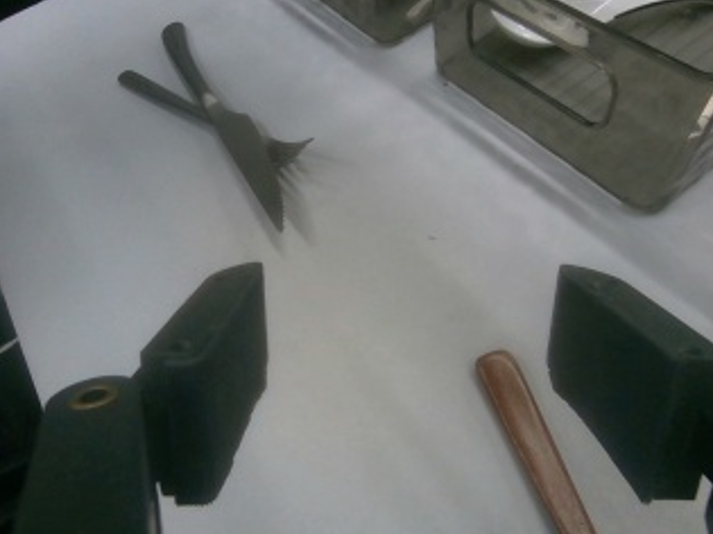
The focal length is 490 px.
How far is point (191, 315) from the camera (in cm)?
7.9
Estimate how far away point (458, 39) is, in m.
0.252
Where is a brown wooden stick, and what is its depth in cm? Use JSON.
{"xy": [514, 406], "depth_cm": 18.2}
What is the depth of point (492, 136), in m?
0.259
